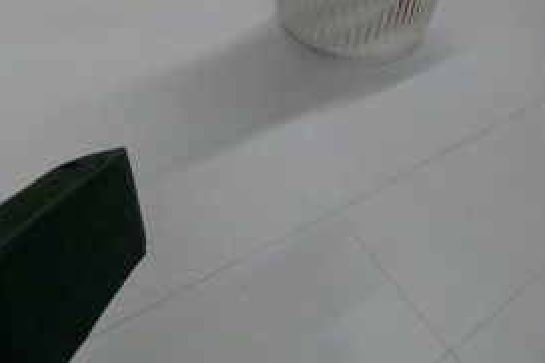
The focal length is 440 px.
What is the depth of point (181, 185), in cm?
23.4
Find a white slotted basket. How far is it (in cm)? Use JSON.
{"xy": [355, 9], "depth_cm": 28.4}
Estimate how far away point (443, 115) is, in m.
0.303
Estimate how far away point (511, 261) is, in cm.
24.1
